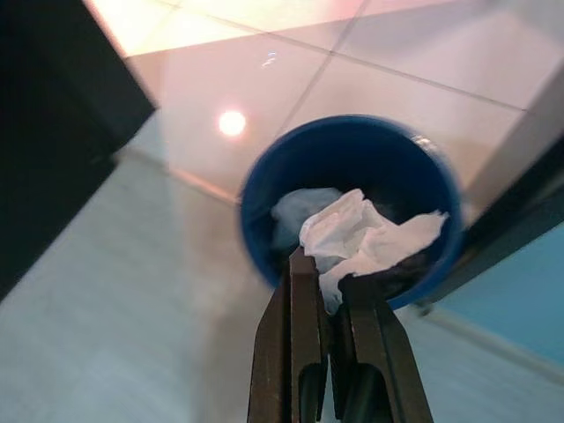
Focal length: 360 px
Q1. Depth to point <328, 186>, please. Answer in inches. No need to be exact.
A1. Around 22in

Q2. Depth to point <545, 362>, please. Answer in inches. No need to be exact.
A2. Around 21in

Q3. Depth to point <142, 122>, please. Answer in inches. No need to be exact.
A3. Around 35in

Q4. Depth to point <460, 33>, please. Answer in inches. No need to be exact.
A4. Around 35in

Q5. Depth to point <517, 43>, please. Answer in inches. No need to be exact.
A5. Around 33in

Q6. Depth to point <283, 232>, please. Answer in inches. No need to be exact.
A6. Around 21in

